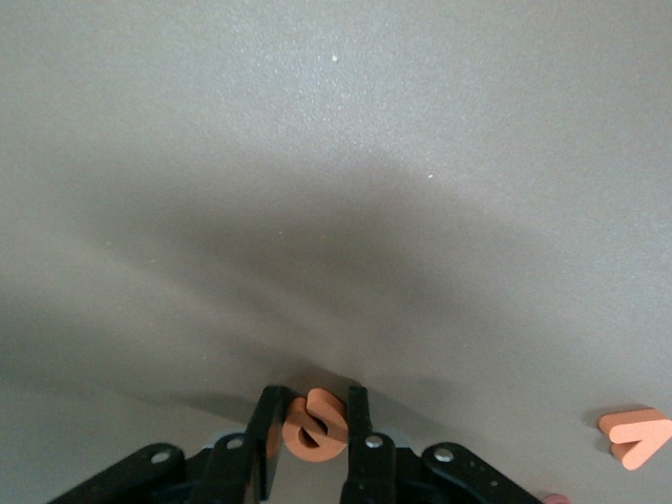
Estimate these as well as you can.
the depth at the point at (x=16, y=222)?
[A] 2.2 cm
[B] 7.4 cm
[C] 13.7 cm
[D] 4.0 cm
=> C
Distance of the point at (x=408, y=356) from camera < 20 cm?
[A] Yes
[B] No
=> A
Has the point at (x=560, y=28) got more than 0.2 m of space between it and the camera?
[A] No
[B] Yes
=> A
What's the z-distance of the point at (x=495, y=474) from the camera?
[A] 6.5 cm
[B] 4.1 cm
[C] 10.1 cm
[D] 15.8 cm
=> C
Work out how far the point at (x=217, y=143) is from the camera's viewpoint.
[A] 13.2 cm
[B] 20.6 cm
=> A
